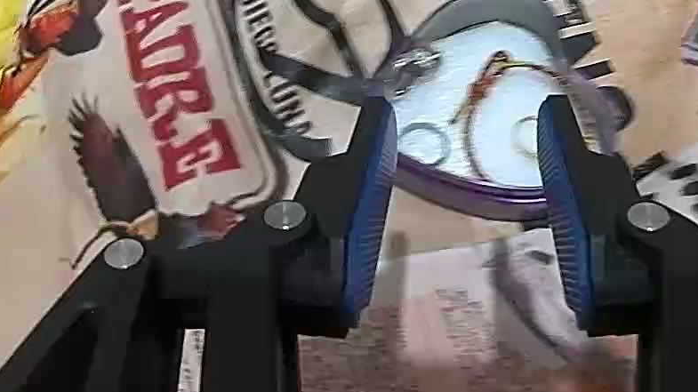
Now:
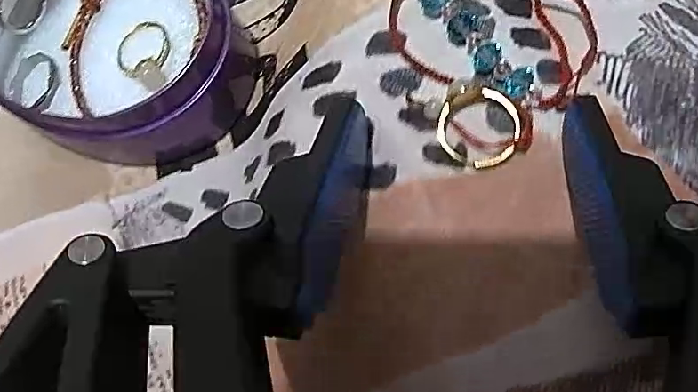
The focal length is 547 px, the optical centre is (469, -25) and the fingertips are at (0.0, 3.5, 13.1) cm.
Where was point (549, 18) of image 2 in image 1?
out of view
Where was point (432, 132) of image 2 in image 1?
out of view
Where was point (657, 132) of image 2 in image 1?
out of view
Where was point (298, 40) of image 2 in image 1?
[649, 146]
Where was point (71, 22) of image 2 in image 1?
[460, 102]
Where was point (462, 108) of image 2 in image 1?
out of view
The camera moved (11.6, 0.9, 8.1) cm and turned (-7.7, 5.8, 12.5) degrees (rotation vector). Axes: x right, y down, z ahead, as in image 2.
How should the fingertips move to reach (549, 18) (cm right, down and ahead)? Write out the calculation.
In image 1: out of view, so can't triangulate
Depth by eye ≈ 14.3 cm
Right of the camera = (x - centre x) * depth / focal length = (549 - 469) * 14.3 / 547 = 2.1 cm
Down from the camera = (y - centre y) * depth / focal length = (18 - (-25)) * 14.3 / 547 = 1.1 cm
From the fingertips = (right, down, depth) - fingertips = (2.1, 1.1, 14.3) - (0.0, 3.5, 13.1) = (2.1, -2.4, 1.2) cm
Between the fingers? no
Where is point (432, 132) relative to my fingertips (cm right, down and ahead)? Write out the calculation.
In image 1: out of view, so can't triangulate
Depth by eye ≈ 12.0 cm
Right of the camera = (x - centre x) * depth / focal length = (432 - 469) * 12.0 / 547 = -0.8 cm
Down from the camera = (y - centre y) * depth / focal length = (132 - (-25)) * 12.0 / 547 = 3.4 cm
From the fingertips = (right, down, depth) - fingertips = (-0.8, 3.4, 12.0) - (0.0, 3.5, 13.1) = (-0.8, -0.1, -1.1) cm
Between the fingers? yes
